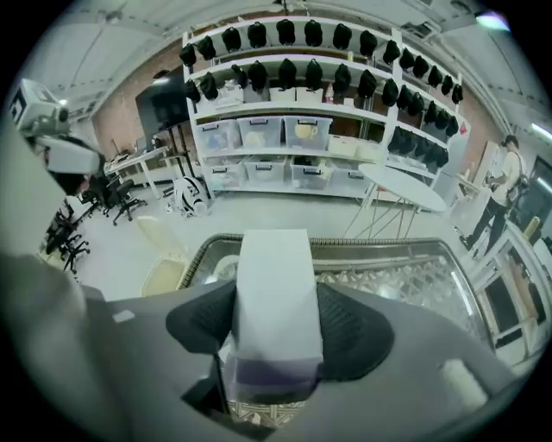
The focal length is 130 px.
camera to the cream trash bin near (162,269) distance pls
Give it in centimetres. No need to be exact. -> 48 cm, roughly.
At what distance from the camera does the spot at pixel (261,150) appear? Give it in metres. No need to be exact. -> Somewhere near 1.21 m.
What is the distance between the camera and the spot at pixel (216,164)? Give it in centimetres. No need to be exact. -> I'd say 150 cm.
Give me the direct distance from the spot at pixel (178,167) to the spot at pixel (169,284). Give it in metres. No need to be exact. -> Somewhere around 2.44 m.
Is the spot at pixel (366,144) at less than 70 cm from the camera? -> nope
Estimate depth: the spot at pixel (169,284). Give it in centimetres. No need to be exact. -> It's about 51 cm away.
